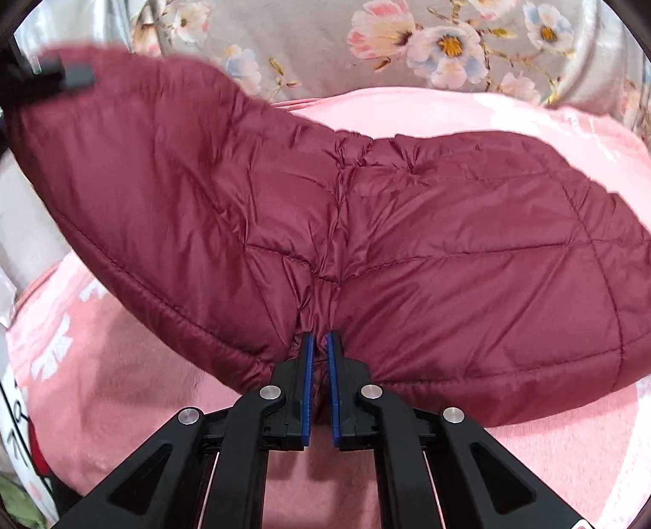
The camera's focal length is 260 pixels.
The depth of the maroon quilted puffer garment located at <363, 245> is 15.4 cm.
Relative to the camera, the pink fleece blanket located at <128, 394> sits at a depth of 14.8 cm.
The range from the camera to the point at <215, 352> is 10.2 cm.
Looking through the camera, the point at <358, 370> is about 8.9 cm away.
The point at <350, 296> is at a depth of 13.4 cm.
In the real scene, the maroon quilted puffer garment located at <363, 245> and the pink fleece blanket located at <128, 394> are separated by 21.1 cm, point to point.
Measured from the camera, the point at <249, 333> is 11.0 cm away.
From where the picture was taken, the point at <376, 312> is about 12.1 cm away.
